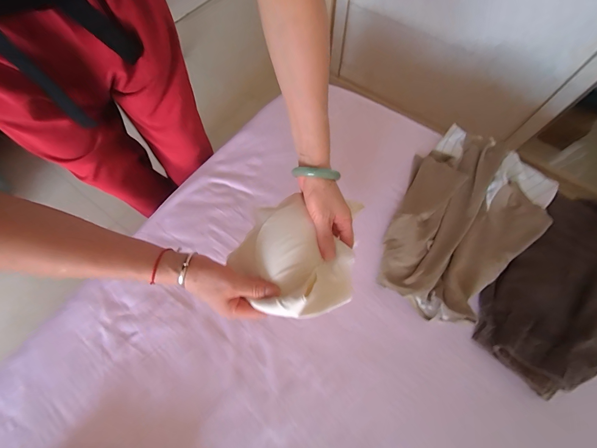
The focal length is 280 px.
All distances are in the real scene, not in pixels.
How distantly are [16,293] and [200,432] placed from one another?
1.05m

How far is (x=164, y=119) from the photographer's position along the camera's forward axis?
1.784 ft

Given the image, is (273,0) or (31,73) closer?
(273,0)

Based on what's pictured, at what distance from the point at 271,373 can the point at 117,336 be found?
26.9 cm

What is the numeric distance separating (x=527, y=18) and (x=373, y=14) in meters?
0.44

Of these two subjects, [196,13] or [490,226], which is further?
[196,13]

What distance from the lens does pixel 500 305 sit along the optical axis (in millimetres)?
464

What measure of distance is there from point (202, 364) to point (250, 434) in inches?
5.04

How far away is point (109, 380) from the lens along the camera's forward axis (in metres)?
0.45

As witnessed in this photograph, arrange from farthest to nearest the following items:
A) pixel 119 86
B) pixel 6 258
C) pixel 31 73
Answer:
pixel 119 86 > pixel 31 73 > pixel 6 258

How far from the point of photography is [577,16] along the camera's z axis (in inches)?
25.72

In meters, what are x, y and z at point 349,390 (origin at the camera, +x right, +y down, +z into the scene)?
(0.080, 0.264, 0.438)

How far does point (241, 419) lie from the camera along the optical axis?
0.42 meters

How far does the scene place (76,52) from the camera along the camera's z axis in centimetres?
43.0

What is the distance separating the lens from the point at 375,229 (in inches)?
21.21

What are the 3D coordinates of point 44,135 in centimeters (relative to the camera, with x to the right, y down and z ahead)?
(-42.2, -14.7, 45.9)

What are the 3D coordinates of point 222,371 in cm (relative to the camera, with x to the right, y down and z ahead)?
(-12.4, 24.0, 45.0)

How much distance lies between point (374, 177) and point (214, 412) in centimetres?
51.5

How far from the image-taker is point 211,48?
49.21 inches

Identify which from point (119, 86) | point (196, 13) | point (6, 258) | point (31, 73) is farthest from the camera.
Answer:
point (196, 13)

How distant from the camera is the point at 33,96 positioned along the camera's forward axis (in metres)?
0.42

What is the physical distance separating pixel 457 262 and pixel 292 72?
41.9 cm

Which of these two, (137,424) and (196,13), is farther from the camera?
(196,13)
